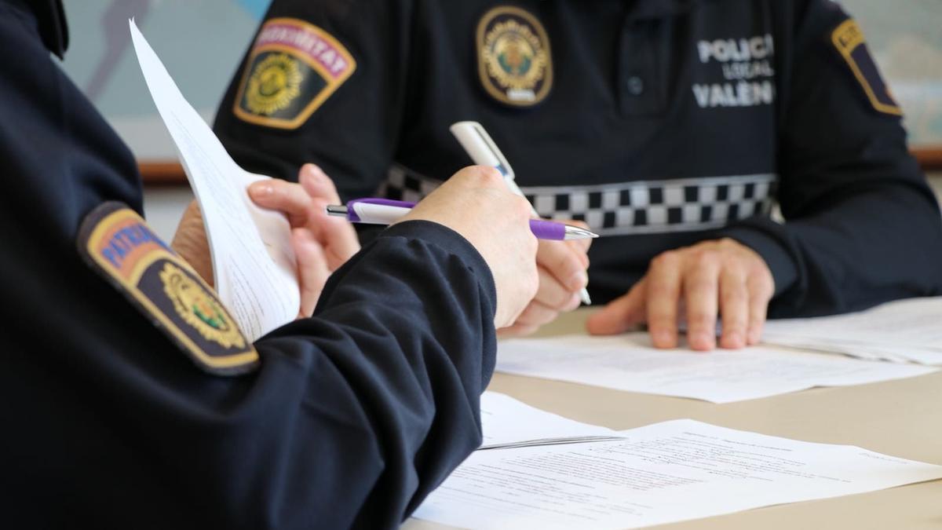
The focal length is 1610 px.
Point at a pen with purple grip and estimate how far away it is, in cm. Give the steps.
Pixel: (402, 207)
Edge pixels: (326, 207), (596, 234)
Size in the image = sqrt((596 - 326)^2 + (234 - 207)^2) = 271 px
Real size ≈ 14.3 cm
Depth = focal length * real size / size in the image = 1610 * 14.3 / 271 = 85.0 cm
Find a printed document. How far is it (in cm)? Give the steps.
Pixel: (688, 367)
Edge pixels: (500, 360), (933, 371)
Size in the image = sqrt((933 - 500)^2 + (371 - 360)^2) = 433 px
Real size ≈ 26.6 cm
Depth = focal length * real size / size in the image = 1610 * 26.6 / 433 = 98.9 cm
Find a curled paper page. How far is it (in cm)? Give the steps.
Pixel: (227, 212)
Edge pixels: (131, 20), (281, 323)
Size in the image = sqrt((281 - 131)^2 + (323 - 20)^2) = 338 px
Real size ≈ 16.9 cm
Depth = focal length * real size / size in the image = 1610 * 16.9 / 338 = 80.5 cm
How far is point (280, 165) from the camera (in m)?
1.18
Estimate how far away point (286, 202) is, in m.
0.93
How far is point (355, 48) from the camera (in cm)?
123.8
